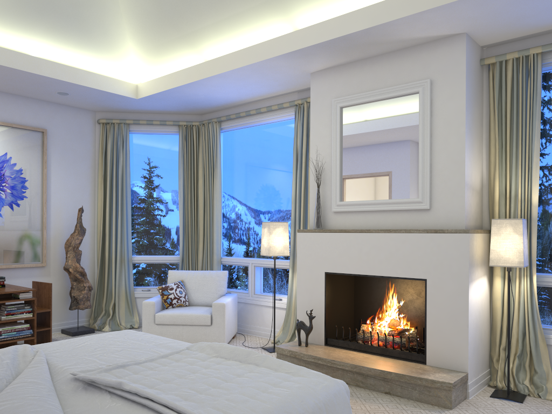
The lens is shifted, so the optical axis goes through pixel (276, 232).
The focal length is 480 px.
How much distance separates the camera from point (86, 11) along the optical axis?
4.18m

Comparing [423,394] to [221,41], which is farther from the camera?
[221,41]

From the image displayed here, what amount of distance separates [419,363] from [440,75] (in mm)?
2071

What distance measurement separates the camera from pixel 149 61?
15.7ft

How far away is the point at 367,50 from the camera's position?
365 cm

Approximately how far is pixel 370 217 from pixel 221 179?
2209 millimetres

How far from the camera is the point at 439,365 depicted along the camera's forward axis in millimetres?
3323

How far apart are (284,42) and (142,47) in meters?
1.68

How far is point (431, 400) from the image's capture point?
3074 mm

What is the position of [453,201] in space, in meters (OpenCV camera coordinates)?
(1.25, -0.22, 3.36)

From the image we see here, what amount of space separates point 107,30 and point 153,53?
45 cm

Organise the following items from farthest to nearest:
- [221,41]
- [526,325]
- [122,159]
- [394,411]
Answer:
1. [122,159]
2. [221,41]
3. [526,325]
4. [394,411]

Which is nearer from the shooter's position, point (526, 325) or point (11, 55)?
point (526, 325)

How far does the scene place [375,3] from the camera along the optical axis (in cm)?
321

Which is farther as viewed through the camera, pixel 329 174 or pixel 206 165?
pixel 206 165

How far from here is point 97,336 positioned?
2.70 metres

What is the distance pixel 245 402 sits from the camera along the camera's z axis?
160cm

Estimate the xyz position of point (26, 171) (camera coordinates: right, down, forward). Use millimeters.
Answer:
(-2594, -633, 4956)

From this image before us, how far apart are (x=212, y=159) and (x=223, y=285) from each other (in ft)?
4.97

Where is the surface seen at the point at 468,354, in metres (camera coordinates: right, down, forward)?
(1.29, 0.82, 3.20)

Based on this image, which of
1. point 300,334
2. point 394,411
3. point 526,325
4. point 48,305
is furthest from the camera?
point 48,305

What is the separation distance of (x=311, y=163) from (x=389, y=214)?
0.88 metres

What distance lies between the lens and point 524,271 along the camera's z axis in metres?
3.35
